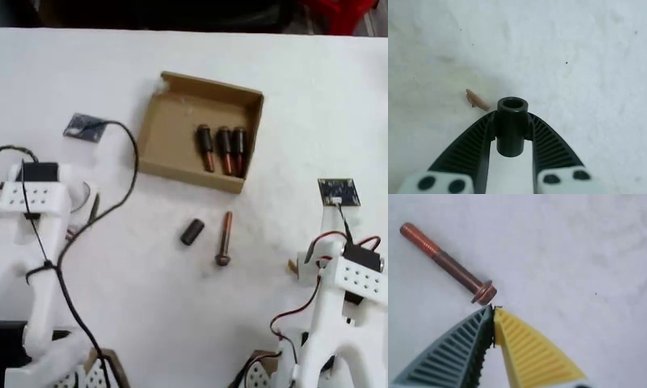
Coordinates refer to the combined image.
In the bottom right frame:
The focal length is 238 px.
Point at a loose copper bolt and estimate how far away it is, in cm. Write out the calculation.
Location: (446, 263)
Opposite edges: (410, 223), (490, 300)
Span in the image = √((490 − 410)² + (300 − 223)²) = 111 px
True span ≈ 7.4 cm
Distance = focal length × true span / span in the image = 238 × 7.4 / 111 = 15.9 cm
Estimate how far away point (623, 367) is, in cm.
18.5
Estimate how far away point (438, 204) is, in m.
0.16
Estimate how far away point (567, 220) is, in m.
0.16
